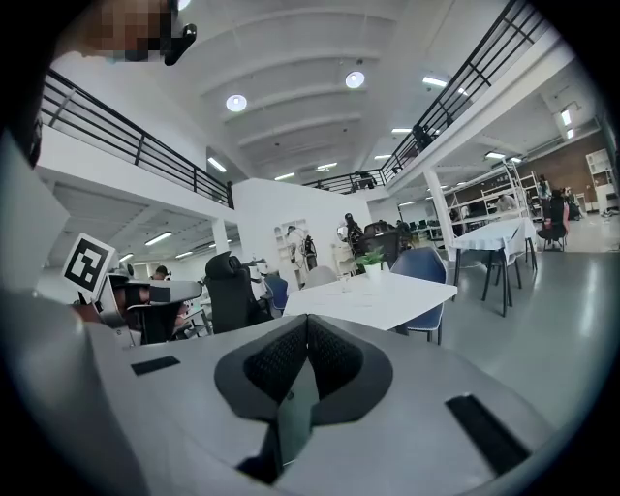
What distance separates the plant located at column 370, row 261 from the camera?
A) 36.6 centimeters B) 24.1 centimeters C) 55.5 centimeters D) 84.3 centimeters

D

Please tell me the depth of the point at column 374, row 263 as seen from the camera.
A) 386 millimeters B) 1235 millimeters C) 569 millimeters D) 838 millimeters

D

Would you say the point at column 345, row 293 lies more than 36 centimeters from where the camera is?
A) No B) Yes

B

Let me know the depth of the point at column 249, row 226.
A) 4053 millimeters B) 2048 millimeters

A

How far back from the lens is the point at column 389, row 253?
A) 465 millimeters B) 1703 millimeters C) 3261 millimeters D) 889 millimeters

B

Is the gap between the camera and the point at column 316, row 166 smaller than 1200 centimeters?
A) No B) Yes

B

